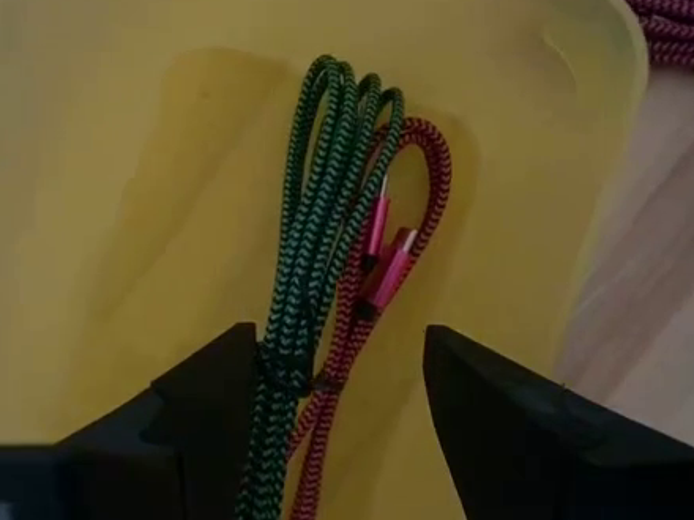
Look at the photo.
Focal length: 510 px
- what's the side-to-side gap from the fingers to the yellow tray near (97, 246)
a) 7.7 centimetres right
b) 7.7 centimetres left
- b)
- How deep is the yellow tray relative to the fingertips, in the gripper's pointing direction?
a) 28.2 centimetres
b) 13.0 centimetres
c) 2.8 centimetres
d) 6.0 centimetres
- d)
